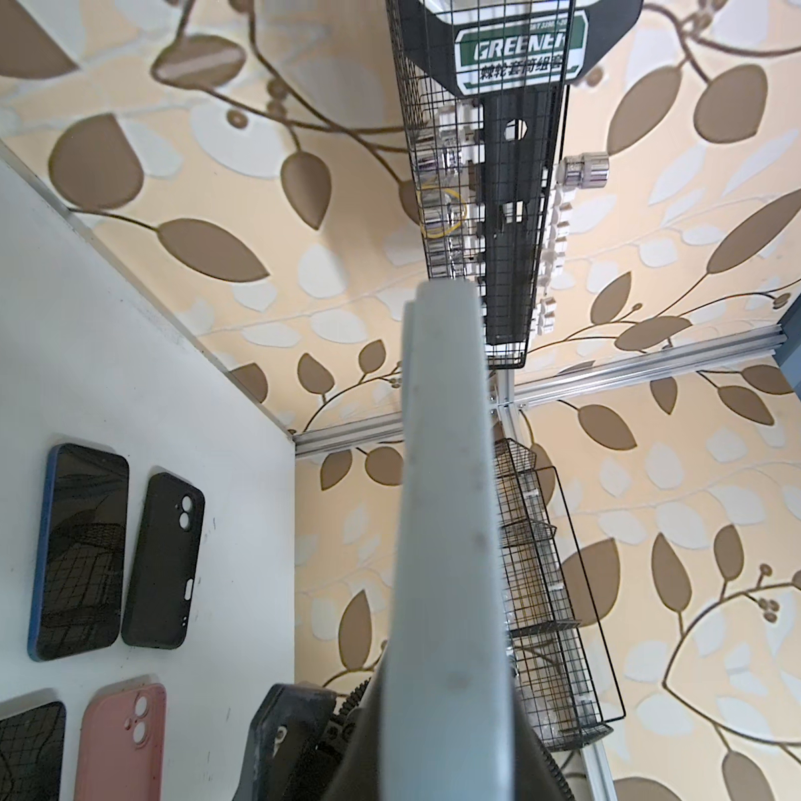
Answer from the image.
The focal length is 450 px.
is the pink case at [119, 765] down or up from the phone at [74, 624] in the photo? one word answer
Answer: down
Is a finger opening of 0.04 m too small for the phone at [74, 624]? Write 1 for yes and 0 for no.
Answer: 1
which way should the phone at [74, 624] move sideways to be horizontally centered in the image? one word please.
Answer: right
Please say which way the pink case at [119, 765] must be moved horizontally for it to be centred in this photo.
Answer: right
